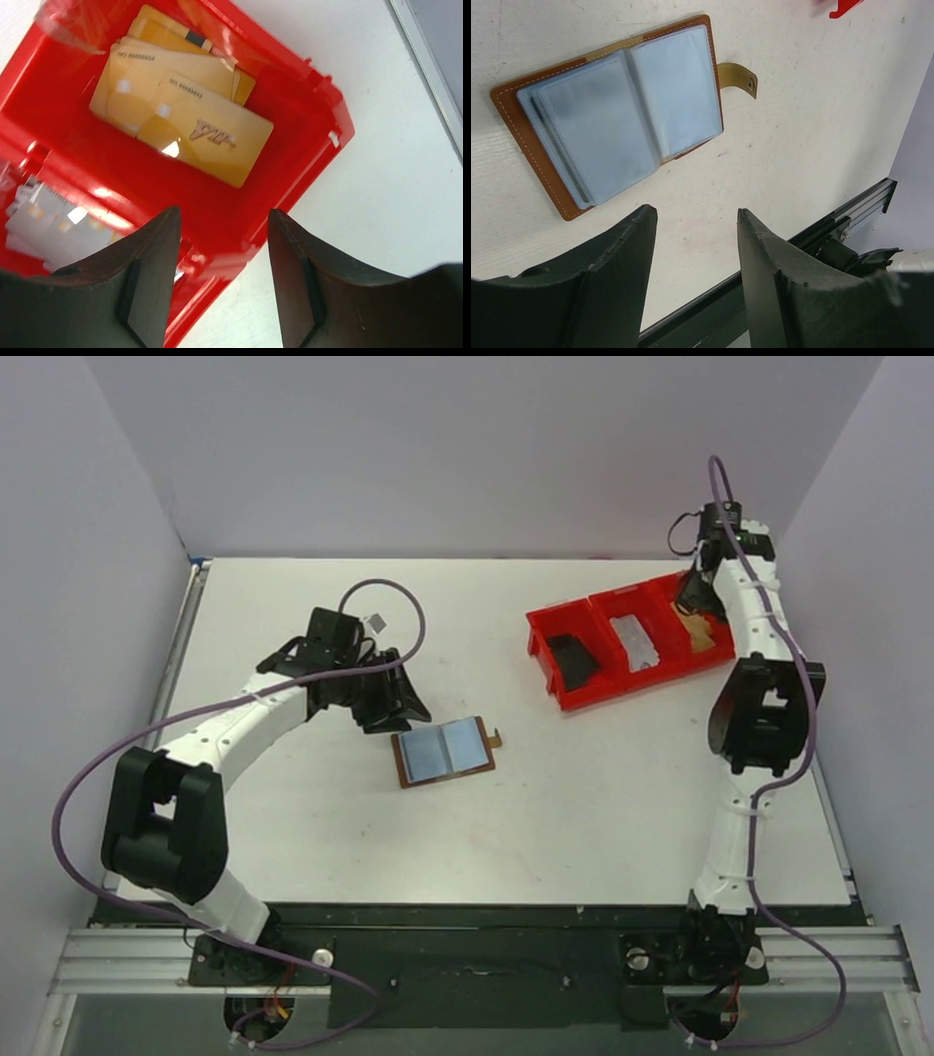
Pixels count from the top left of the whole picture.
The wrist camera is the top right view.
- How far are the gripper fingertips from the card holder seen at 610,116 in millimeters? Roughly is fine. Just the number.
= 105
